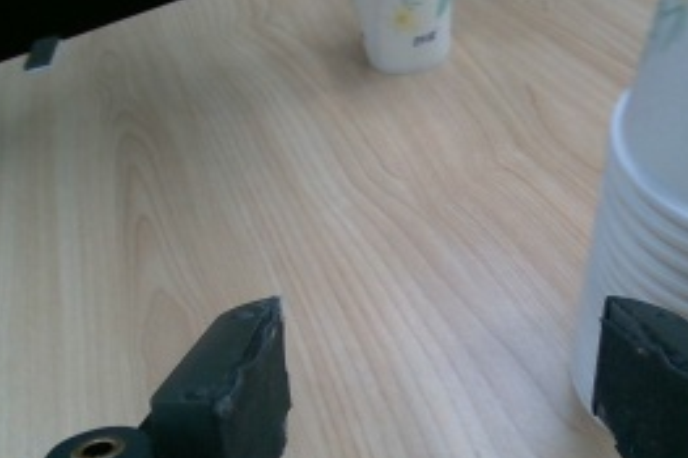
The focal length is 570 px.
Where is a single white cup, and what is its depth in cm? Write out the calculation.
Position in the image: (406, 30)
Edges: (362, 34), (451, 34)
Size in pixels = 451 − 362 = 89 px
Real size ≈ 5.3 cm
Distance = focal length × real size / size in pixels = 570 × 5.3 / 89 = 33.9 cm
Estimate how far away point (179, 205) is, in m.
0.305
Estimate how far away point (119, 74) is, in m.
0.407
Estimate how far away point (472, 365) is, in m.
0.218
